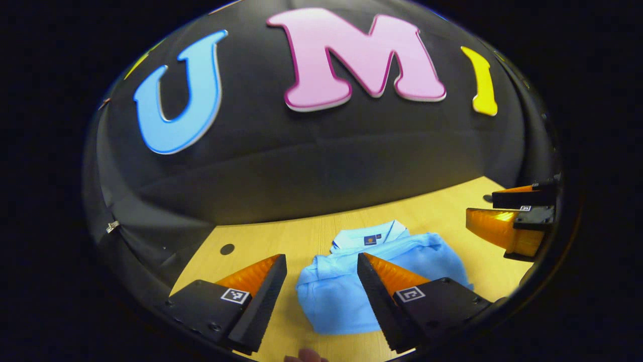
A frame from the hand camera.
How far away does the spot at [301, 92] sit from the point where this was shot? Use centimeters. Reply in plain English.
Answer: In this image, the depth of the spot at [301, 92] is roughly 24.0 cm.
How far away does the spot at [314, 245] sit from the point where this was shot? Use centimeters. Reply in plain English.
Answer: In this image, the depth of the spot at [314, 245] is roughly 35.3 cm.
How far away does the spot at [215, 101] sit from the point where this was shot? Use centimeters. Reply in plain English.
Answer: In this image, the depth of the spot at [215, 101] is roughly 22.6 cm.
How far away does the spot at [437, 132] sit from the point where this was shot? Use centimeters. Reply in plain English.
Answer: In this image, the depth of the spot at [437, 132] is roughly 28.8 cm.
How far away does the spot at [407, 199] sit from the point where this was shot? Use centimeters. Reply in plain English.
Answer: In this image, the depth of the spot at [407, 199] is roughly 43.2 cm.
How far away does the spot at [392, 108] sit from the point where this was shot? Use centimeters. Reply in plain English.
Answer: In this image, the depth of the spot at [392, 108] is roughly 26.3 cm.
